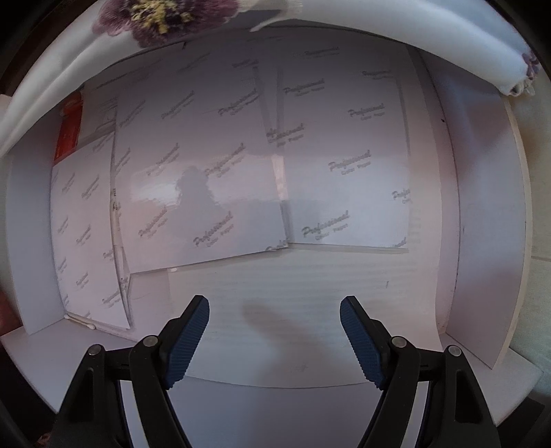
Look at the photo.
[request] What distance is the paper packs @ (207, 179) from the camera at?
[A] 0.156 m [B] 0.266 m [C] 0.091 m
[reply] A
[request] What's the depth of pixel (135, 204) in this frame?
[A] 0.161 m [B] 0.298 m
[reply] A
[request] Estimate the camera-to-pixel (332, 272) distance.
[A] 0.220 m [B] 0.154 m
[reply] B
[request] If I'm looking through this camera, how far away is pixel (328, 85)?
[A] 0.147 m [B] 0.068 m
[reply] A
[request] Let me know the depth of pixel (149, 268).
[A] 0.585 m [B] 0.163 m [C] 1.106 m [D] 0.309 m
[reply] B
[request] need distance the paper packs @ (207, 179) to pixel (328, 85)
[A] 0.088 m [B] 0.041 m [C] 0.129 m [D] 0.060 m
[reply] C
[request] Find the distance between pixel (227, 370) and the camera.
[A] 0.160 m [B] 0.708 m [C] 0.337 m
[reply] A
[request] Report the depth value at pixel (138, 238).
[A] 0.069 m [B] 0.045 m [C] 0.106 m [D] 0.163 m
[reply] D
